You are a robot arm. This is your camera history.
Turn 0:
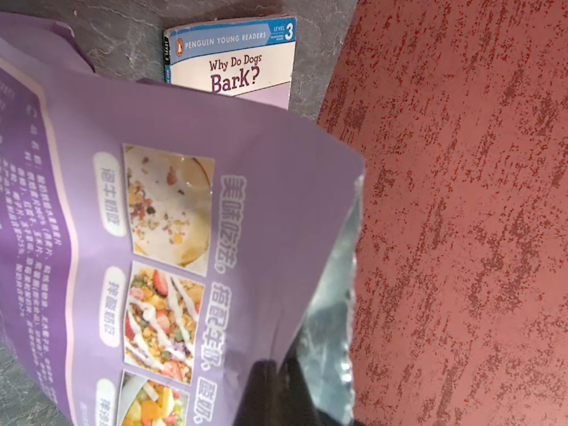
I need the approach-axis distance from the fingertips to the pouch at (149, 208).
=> 3.2 cm
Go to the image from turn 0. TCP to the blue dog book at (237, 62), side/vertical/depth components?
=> 3.5 cm left, 0.9 cm up, 28.6 cm forward
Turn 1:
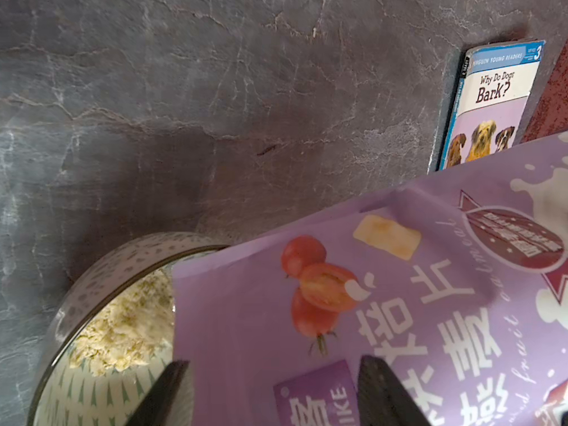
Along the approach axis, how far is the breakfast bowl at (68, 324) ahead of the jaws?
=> 3.4 cm
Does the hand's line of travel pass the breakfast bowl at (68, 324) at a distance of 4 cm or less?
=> Nope
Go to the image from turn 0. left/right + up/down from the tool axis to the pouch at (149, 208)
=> 3.7 cm left, 2.7 cm up
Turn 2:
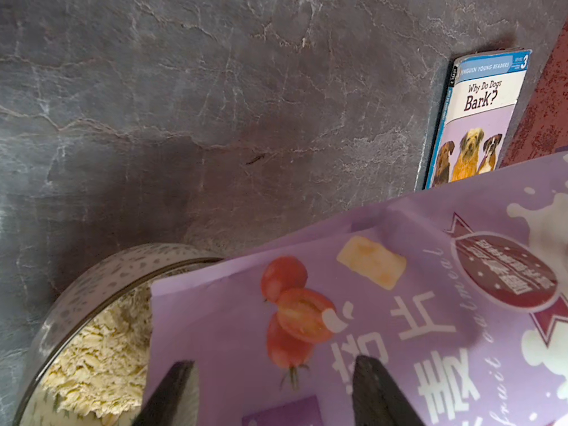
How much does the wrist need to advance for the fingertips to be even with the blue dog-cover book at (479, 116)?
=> 35.4 cm
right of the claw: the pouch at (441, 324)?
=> Yep
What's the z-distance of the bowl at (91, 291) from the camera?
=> 14.6 cm
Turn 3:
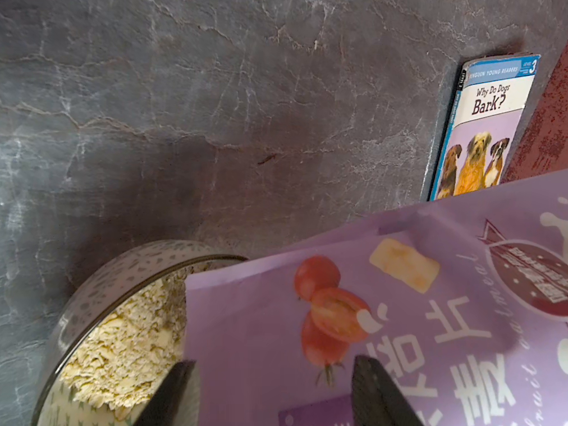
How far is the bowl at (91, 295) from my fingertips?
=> 9.2 cm
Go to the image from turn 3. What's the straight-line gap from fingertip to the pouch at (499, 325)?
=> 8.3 cm
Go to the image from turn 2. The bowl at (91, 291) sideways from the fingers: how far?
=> 7.1 cm left
